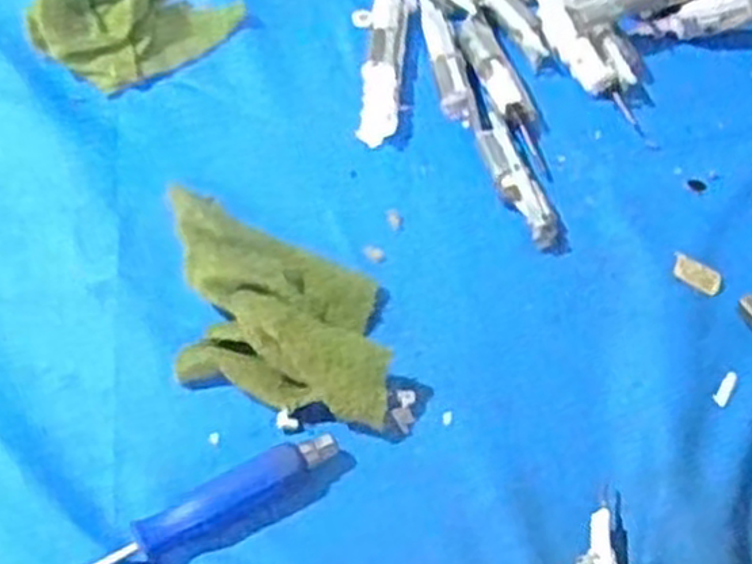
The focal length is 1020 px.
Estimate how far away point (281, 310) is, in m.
0.47
